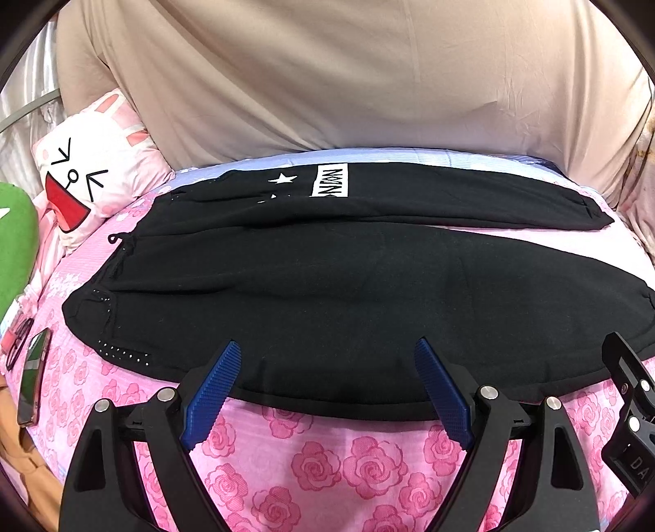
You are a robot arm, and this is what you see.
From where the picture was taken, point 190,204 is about 0.354 m away.
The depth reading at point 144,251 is 0.265 m.
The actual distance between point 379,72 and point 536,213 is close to 0.319 m.
